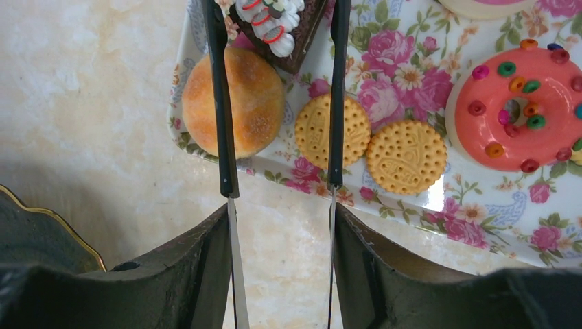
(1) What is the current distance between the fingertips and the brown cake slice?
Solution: approximately 8.3 centimeters
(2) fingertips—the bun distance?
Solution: approximately 7.1 centimeters
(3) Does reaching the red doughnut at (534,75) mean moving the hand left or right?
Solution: right
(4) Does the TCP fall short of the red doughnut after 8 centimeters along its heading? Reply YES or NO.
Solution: NO
